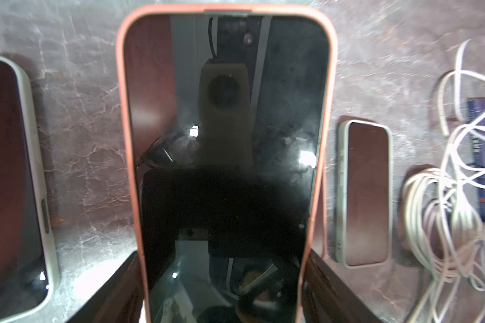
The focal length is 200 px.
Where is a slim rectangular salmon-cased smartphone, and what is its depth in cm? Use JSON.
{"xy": [203, 251], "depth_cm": 8.5}
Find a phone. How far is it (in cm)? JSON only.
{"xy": [364, 221], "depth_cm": 22.3}
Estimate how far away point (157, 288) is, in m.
0.09
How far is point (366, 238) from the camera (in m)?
0.22
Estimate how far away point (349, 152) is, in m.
0.22
